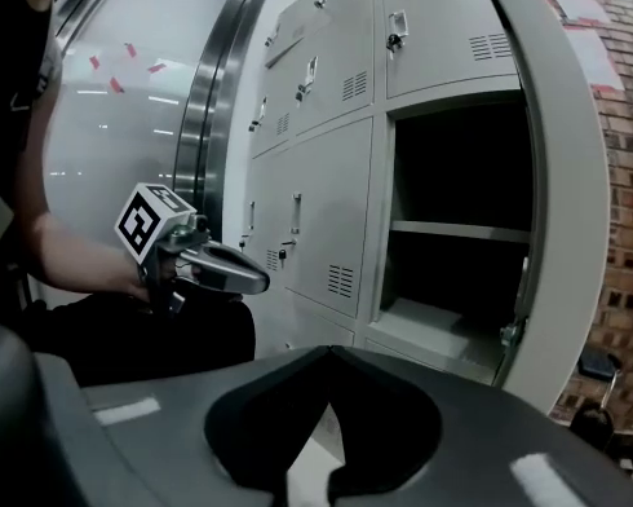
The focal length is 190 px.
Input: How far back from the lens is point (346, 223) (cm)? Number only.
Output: 39.9
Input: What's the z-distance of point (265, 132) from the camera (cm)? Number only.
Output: 67.0
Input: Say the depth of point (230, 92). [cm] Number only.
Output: 70.6
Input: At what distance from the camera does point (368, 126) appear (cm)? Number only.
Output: 34.8
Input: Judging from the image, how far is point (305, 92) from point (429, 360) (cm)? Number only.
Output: 74.2
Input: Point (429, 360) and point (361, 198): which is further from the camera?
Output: point (361, 198)
